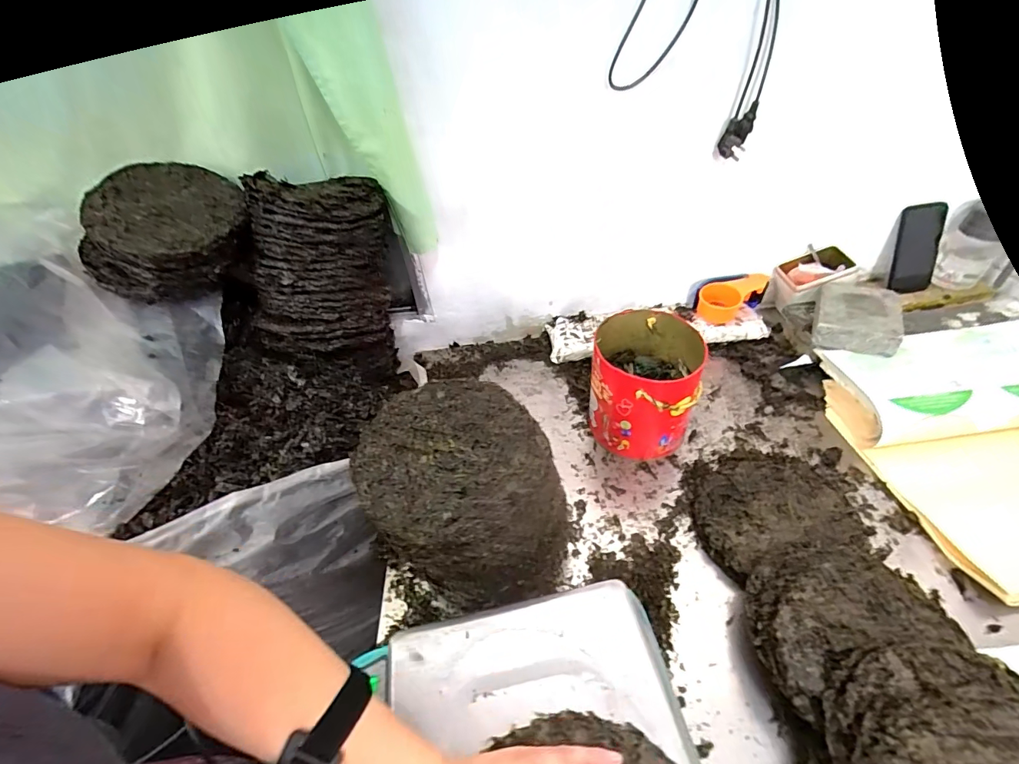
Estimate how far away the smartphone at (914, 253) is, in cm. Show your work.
Edges: (925, 203), (904, 293)
Actual size across the line of sight ≈ 18.9 cm
Apparent size = √((925 − 904)² + (293 − 203)²) = 92 px
Focal length ≈ 450 px
Distance from the camera = focal length × actual size ÷ apparent size = 450 × 18.9 ÷ 92 = 92.4 cm
